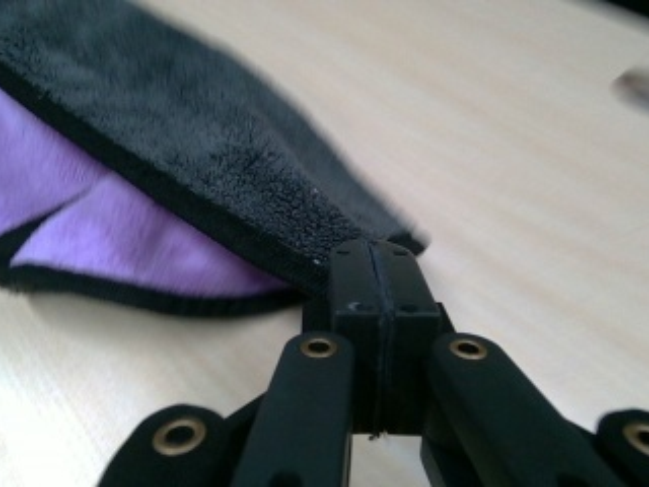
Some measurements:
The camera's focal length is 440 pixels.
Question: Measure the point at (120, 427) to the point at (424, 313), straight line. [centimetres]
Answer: About 12.6 cm

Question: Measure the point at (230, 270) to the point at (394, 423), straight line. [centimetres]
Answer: About 11.3 cm

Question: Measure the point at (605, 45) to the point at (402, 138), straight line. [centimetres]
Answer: About 20.2 cm

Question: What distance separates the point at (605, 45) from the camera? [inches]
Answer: About 12.8 in

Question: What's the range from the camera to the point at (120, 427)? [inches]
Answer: About 6.0 in

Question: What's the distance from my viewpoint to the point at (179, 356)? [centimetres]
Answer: About 16.8 cm

